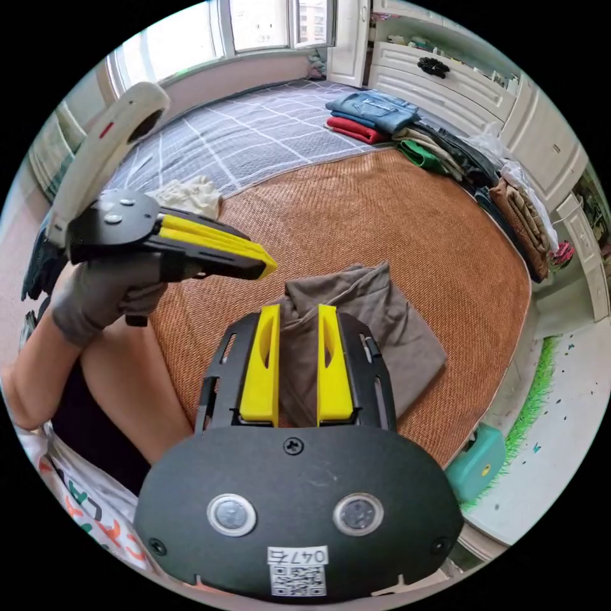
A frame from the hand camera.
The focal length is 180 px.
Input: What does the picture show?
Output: A person with hand-held grippers sits at a bed with a woven mat, a piece of clothing laid out on it and folded clothes stacked to the side.
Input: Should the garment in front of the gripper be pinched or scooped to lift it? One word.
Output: Pinched
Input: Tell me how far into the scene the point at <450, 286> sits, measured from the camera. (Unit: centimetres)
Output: 27.2 centimetres
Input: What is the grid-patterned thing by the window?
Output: It is a grey bed covering with white lines.
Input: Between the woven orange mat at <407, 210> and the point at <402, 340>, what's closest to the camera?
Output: The point at <402, 340>
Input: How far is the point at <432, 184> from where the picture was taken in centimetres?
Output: 36.5 centimetres
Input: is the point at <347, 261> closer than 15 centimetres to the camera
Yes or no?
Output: No
